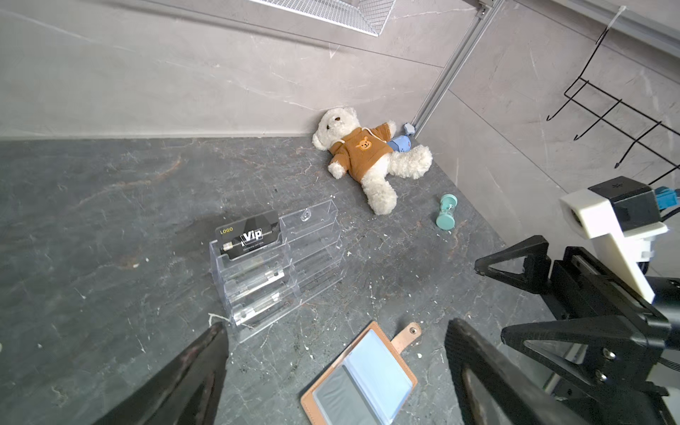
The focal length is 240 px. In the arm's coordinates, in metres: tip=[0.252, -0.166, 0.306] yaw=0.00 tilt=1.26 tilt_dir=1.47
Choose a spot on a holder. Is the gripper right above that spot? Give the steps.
Holder: pixel (401, 364)
Spot straight below the gripper: (260, 417)
Offset right in the image: about 0.206 m
Offset up in the image: about 0.065 m
Image right, in the arm's axes = (cos(yaw), sin(yaw)) = (cos(0.00), sin(0.00)) = (1.000, 0.000)
Image up, in the arm's axes = (-sin(yaw), cos(yaw)) = (0.000, 1.000)
Move = offset right * image right + offset up * image up = 0.206 * (1.000, 0.000) + 0.065 * (0.000, 1.000) = (0.206, 0.065) m
Target = tip + move = (0.252, -0.166) + (0.206, 0.065) = (0.458, -0.101) m
Distance to move = sqrt(0.206^2 + 0.065^2) = 0.216 m
Lined up (within 0.02 m)? 0.216 >= 0.02, so no
